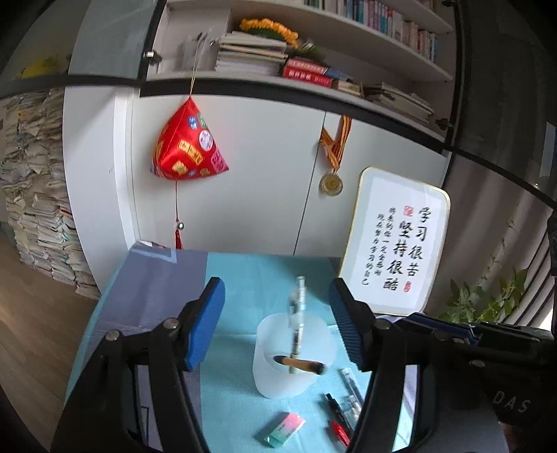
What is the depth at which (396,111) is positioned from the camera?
0.604 m

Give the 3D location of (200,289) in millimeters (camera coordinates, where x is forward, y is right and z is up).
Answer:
(317, -127, -99)

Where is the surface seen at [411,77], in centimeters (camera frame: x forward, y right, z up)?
(63.1, 57.9, 66.0)

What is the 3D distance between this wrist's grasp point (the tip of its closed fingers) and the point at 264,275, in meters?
0.252

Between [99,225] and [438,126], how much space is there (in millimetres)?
1228

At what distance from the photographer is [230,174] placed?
1.759ft

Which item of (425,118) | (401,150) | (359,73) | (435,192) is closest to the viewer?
(435,192)

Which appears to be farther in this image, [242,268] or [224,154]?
[224,154]

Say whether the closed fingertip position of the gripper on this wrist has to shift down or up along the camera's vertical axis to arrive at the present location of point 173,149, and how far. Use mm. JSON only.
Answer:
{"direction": "up", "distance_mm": 182}

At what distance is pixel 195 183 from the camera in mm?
531

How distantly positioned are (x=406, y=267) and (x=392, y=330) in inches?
11.88

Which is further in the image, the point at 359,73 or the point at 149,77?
the point at 359,73

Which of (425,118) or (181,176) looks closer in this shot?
(181,176)

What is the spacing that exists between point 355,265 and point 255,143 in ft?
1.230

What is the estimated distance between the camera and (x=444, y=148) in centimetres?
57.9

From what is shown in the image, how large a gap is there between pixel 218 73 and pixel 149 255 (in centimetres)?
45.5

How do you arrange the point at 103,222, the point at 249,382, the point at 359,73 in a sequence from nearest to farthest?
the point at 249,382
the point at 103,222
the point at 359,73

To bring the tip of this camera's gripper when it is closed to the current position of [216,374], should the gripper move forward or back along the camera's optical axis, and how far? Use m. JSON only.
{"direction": "forward", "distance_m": 0.071}

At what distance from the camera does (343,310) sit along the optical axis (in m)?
0.092

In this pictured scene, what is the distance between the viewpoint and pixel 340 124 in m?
0.505

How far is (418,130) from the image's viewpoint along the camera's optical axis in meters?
0.546

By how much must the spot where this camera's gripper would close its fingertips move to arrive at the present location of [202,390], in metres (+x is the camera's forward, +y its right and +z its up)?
(0.047, -0.087, -0.149)

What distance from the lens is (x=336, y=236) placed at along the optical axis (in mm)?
683

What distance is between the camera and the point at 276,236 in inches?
25.64

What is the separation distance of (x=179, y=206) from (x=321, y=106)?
474 mm

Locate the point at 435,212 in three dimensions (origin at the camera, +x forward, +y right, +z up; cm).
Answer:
(30.7, 27.8, 2.8)

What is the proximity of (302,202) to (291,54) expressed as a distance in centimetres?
49.8
